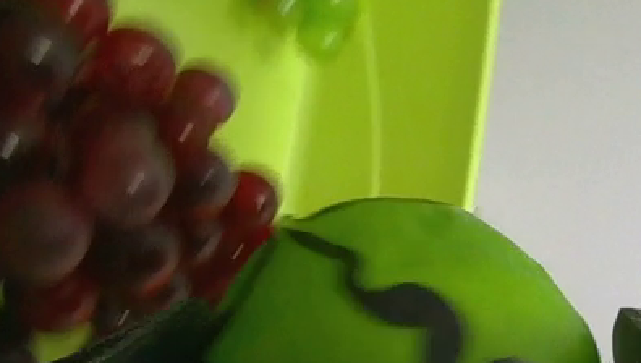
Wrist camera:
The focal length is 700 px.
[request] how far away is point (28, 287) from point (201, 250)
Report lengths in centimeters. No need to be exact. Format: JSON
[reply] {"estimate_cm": 5}
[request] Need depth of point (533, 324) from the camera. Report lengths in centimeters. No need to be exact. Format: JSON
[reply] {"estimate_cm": 11}
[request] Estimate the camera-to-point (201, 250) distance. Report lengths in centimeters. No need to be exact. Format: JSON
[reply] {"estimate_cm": 21}
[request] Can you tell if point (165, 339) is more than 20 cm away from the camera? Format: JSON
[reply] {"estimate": false}
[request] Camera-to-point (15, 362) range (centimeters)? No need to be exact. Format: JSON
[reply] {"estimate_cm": 16}
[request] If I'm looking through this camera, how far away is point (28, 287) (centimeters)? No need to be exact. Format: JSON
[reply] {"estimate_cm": 16}
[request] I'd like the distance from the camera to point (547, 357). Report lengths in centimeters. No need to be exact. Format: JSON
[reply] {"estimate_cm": 11}
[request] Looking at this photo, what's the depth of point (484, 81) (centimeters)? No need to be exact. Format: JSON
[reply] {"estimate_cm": 29}
